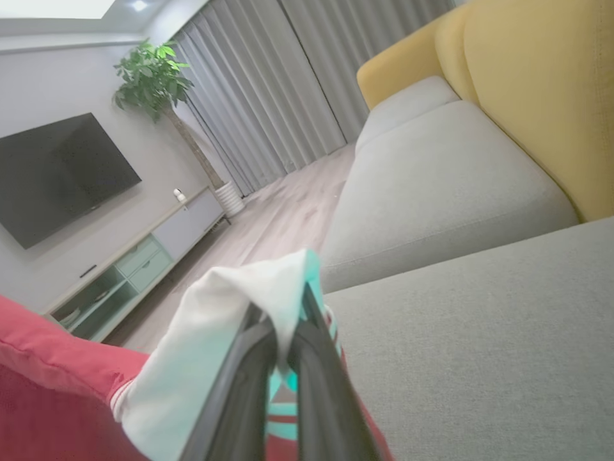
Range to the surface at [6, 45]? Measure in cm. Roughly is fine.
237

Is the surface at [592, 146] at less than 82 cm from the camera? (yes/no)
Yes

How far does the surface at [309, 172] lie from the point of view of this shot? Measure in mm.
3745

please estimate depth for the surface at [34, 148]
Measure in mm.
2283

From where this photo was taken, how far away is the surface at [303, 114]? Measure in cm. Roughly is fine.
396

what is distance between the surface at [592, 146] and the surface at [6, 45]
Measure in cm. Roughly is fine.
369

